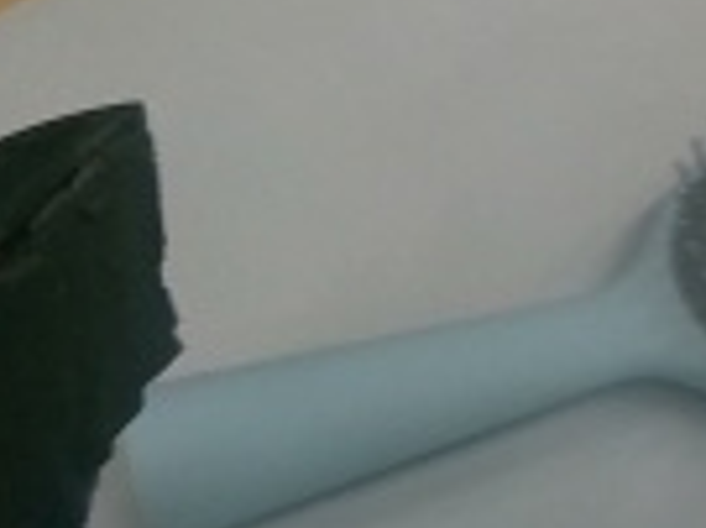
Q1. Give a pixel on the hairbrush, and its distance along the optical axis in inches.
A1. x=682, y=305, 8.7 in

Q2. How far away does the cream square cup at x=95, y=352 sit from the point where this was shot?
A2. I'd need a view that shows the cream square cup, and this one doesn't.

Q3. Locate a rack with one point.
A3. I don't see any rack in this image.

